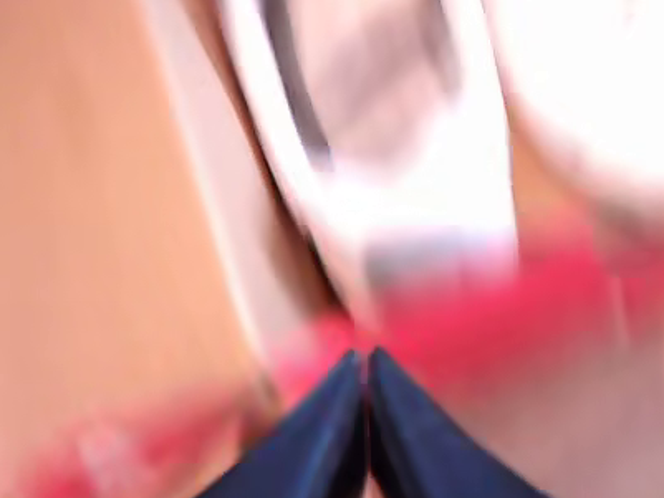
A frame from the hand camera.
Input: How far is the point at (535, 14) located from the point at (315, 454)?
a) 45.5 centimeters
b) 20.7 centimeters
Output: b
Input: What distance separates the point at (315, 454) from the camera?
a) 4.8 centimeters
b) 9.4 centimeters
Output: b
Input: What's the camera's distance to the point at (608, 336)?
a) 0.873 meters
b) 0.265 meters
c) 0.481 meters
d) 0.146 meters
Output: b
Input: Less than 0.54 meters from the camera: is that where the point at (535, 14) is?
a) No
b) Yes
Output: b
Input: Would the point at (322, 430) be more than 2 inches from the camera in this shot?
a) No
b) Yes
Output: b
